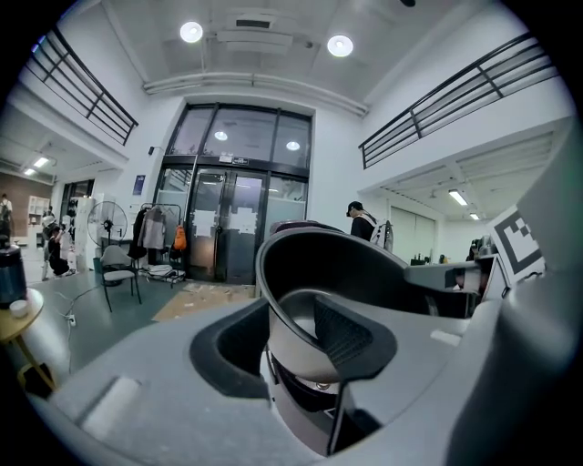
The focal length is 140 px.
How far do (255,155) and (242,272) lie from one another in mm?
2574

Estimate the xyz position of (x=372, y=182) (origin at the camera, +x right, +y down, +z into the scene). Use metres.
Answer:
(1.761, -1.028, 2.573)

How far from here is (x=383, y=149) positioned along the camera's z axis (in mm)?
2337

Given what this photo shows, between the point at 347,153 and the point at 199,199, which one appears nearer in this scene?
the point at 199,199

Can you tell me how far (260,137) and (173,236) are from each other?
9.485ft

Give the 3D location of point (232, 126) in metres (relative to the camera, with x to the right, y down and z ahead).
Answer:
(-1.340, -2.479, 2.677)

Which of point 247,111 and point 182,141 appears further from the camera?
point 247,111

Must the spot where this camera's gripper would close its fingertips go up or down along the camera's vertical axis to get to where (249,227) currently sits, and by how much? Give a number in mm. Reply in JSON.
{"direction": "up", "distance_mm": 129}

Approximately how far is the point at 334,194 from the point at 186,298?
336.8cm

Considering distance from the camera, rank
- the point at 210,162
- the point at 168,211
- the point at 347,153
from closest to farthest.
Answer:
the point at 168,211 → the point at 210,162 → the point at 347,153

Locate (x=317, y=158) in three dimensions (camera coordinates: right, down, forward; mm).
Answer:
(624, -1590, 2793)

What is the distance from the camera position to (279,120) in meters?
2.92

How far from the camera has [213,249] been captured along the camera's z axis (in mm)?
2595

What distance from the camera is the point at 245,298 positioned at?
2.12 meters

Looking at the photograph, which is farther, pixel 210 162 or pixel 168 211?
pixel 210 162

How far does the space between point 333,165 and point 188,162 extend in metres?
3.24

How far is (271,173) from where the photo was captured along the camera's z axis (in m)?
2.86

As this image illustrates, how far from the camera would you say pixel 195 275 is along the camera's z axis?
2.49 meters

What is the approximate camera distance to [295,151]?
3.01 m

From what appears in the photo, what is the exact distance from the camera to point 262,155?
2.83 meters

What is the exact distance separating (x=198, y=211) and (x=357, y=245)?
3.11 meters

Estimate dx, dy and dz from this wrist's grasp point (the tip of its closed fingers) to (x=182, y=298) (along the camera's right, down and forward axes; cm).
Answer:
(-162.4, 98.7, 154.1)

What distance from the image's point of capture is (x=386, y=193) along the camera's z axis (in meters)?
3.18

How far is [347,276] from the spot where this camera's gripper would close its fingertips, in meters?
0.09

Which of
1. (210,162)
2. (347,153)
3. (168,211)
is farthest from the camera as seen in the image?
(347,153)

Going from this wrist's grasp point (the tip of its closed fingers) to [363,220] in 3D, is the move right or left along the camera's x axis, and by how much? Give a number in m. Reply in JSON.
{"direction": "right", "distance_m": 0.830}

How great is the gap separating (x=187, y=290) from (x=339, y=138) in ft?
14.99
